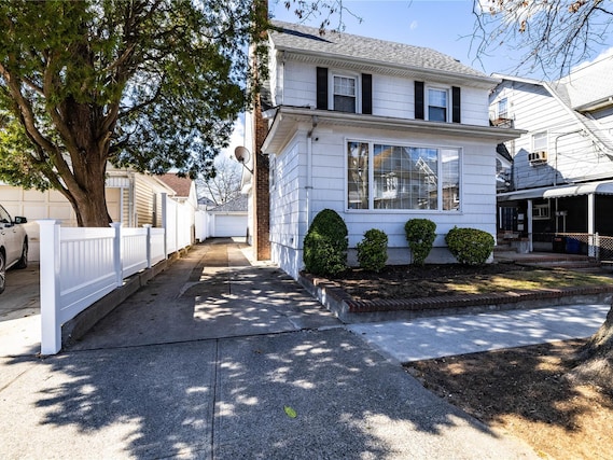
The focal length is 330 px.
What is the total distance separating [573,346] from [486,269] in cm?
429

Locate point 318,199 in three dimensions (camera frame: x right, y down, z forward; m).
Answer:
(0.27, -0.69, 7.50)

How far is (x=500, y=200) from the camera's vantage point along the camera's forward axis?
14.7 metres

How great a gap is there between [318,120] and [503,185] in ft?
42.8

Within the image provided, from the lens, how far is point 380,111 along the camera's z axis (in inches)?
391

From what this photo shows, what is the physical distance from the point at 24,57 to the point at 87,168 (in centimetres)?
239

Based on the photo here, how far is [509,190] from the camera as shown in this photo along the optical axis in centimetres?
1576

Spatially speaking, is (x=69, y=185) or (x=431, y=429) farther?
(x=69, y=185)

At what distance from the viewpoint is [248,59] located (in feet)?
28.8

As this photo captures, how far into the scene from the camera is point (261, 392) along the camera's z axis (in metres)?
2.80

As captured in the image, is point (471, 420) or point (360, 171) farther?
point (360, 171)

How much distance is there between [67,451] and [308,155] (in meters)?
6.22

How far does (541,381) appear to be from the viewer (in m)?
2.85

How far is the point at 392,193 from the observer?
26.4 feet

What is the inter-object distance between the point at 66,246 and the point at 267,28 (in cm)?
585

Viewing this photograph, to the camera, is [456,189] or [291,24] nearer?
[456,189]

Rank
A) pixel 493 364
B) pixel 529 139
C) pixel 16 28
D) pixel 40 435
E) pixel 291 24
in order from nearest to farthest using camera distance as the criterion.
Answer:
pixel 40 435 → pixel 493 364 → pixel 16 28 → pixel 291 24 → pixel 529 139

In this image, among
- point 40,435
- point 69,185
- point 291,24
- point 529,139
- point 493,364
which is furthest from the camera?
point 529,139

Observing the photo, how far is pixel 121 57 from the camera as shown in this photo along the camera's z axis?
5.99 m

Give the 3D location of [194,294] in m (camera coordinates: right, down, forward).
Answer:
(-2.14, 1.24, 6.34)

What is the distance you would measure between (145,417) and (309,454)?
127 centimetres

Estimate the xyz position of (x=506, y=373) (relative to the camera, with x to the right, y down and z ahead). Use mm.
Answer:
(1892, 1352, 3091)

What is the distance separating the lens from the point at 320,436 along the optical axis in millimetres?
2237
